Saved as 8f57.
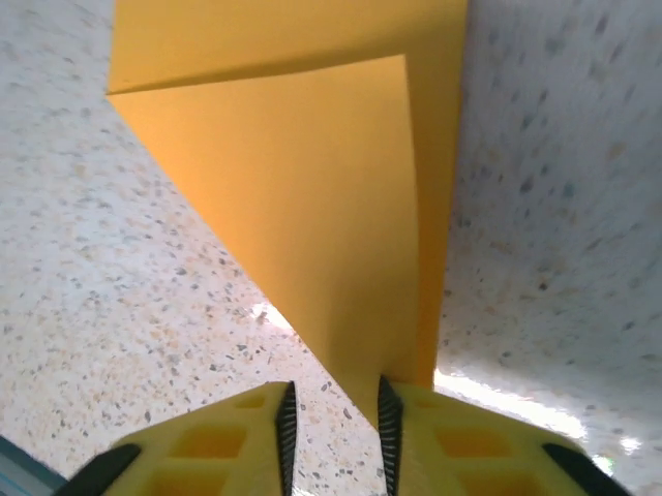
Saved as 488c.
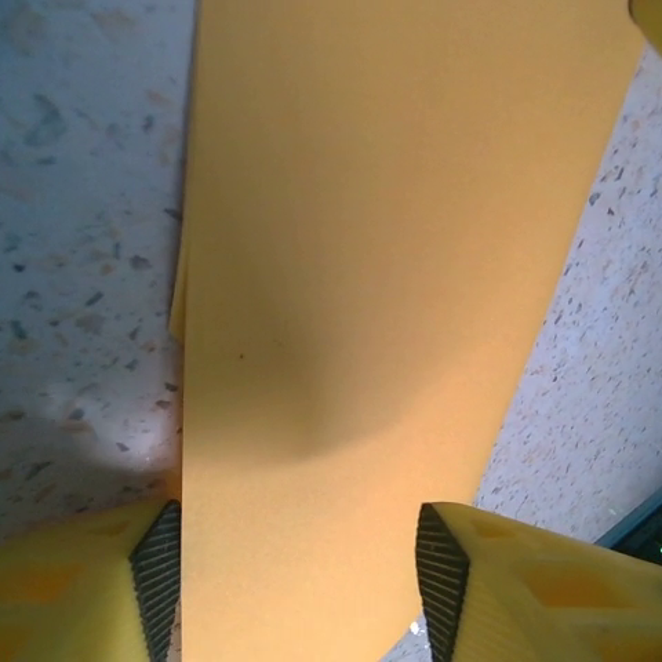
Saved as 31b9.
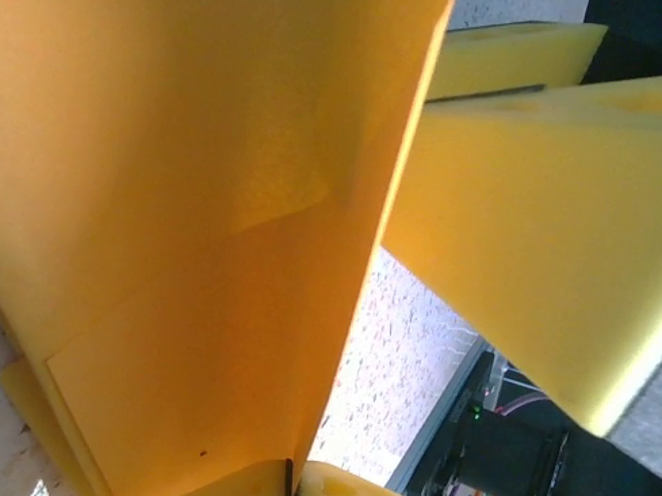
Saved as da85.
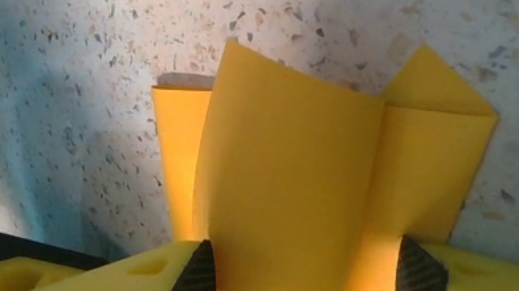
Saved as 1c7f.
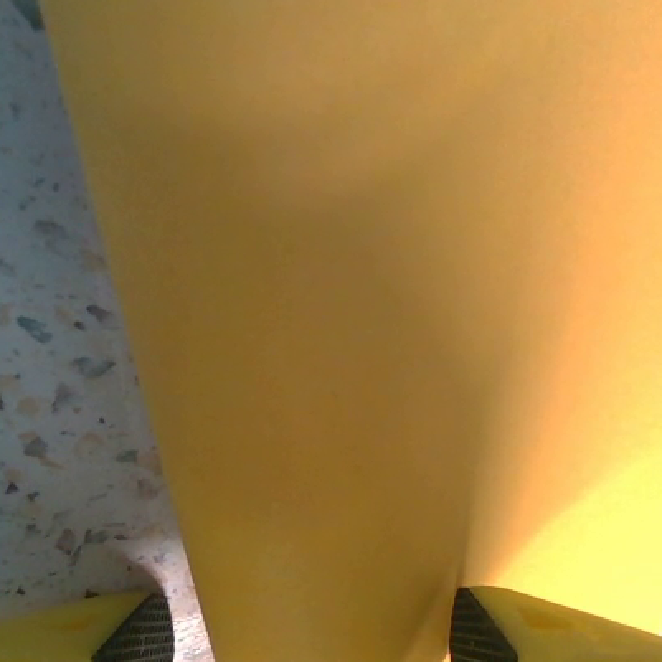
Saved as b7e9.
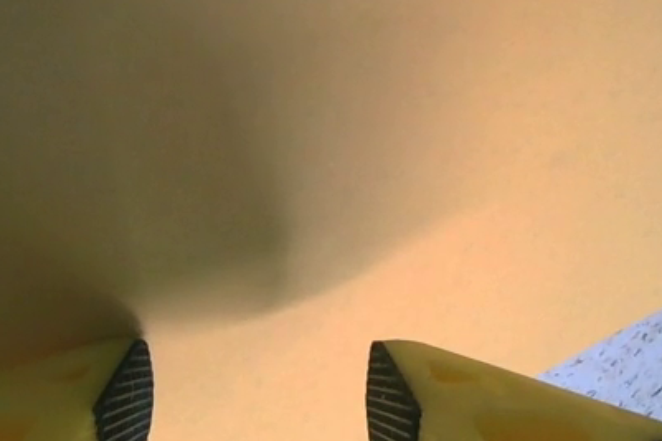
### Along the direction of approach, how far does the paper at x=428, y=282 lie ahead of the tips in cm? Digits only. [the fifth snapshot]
0.9

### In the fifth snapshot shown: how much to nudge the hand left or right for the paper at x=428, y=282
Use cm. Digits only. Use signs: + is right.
+1.5

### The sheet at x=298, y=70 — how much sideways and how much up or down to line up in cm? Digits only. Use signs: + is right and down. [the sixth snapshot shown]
[+0.5, -4.2]

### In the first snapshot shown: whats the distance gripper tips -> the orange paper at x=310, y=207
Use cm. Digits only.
5.8

